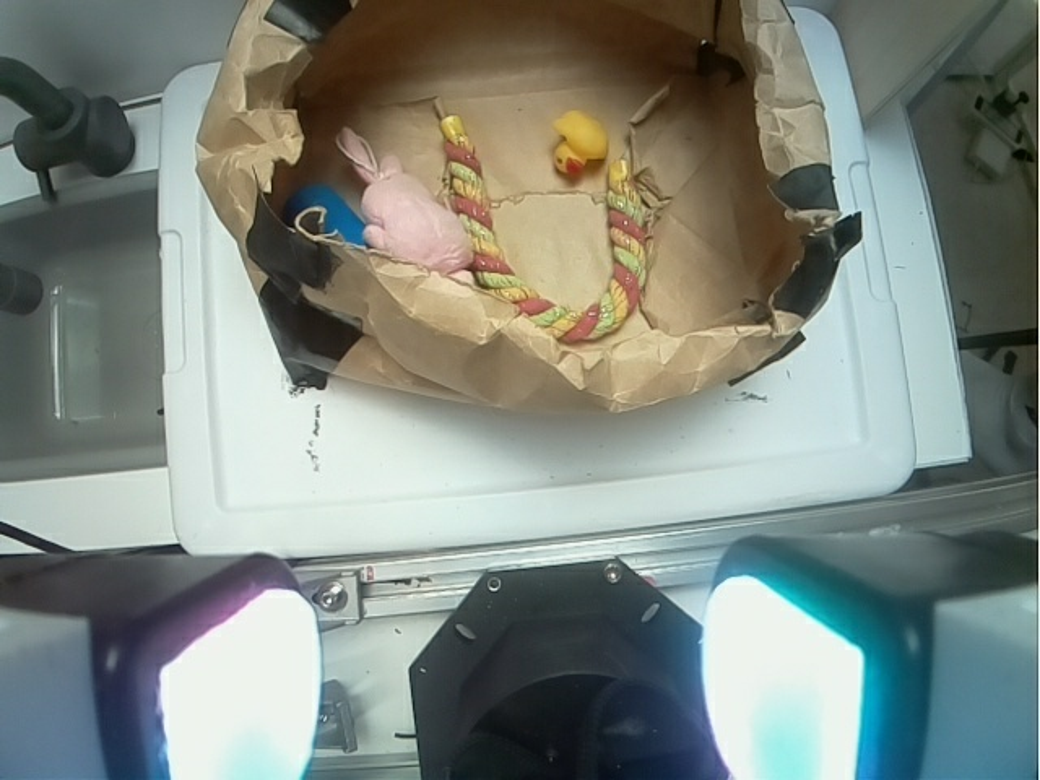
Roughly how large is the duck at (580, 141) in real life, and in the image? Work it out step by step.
Real size ~ 3.3 cm
Opposite edges: (579, 110), (581, 170)
Apparent size = sqrt((581 - 579)**2 + (170 - 110)**2) = 60 px
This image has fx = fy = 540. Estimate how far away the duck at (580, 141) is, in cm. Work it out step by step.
Distance = focal length * real size / apparent size = 540 * 3.3 / 60 = 29.7 cm
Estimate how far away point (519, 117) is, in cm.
29.7
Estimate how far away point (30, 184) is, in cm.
33.7
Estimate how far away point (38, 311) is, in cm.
35.5
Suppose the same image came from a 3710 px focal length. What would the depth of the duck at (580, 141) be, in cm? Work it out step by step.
Distance = focal length * real size / apparent size = 3710 * 3.3 / 60 = 204.1 cm
